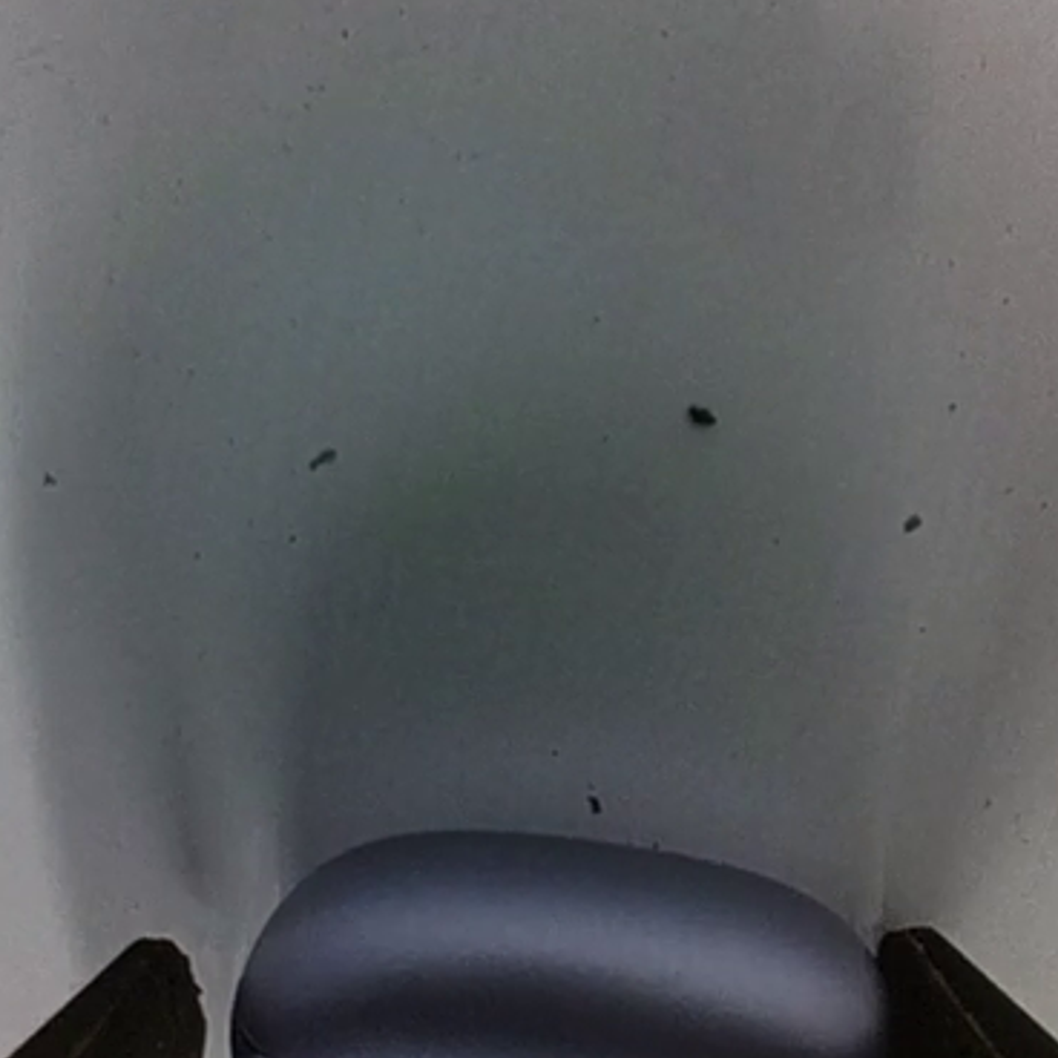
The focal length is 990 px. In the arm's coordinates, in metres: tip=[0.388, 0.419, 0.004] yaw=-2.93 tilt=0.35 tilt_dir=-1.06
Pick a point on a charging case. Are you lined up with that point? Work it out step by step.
Charging case: at (467, 1010)
Going straight down, the gripper lands at: (534, 1001)
Offset right in the image ~ -0.003 m
Offset up in the image ~ 0.013 m
Image right, in the arm's axes = (cos(yaw), sin(yaw)) = (cos(-2.93), sin(-2.93)) = (-0.978, -0.210)
Image up, in the arm's axes = (-sin(yaw), cos(yaw)) = (0.210, -0.978)
Move = offset right * image right + offset up * image up = -0.003 * (-0.978, -0.210) + 0.013 * (0.210, -0.978) = (0.006, -0.012) m
Target = tip + move = (0.388, 0.419) + (0.006, -0.012) = (0.394, 0.407) m
Length of the move = sqrt(0.006**2 + (-0.012)**2) = 0.013 m
Lined up (within 0.02 m)? 0.013 < 0.02, so yes
